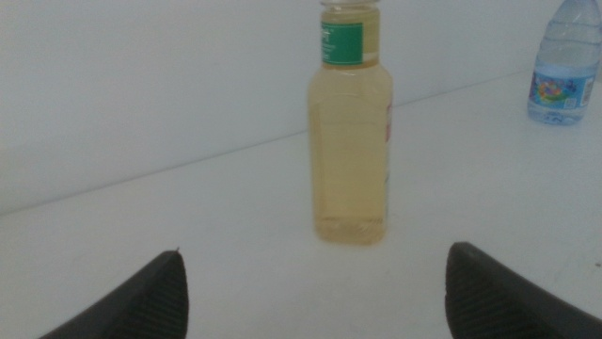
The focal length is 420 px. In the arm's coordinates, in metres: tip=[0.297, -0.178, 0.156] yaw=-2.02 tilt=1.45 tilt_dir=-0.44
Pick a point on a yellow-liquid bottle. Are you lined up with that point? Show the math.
Yellow-liquid bottle: at (350, 95)
Going straight down, the gripper lands: below the image
Gap right in the image: about 0.031 m
Gap up in the image: about 0.195 m
Image right, in the arm's axes = (cos(yaw), sin(yaw)) = (cos(-2.02), sin(-2.02)) = (-0.434, -0.901)
Image up, in the arm's axes = (-sin(yaw), cos(yaw)) = (0.901, -0.434)
Move = gap right * image right + gap up * image up = 0.031 * (-0.434, -0.901) + 0.195 * (0.901, -0.434) = (0.162, -0.113) m
Target = tip + move = (0.297, -0.178) + (0.162, -0.113) = (0.459, -0.291) m
Distance to move = sqrt(0.162^2 + (-0.113)^2) = 0.198 m
Lined up (within 0.02 m)? 0.198 >= 0.02, so no
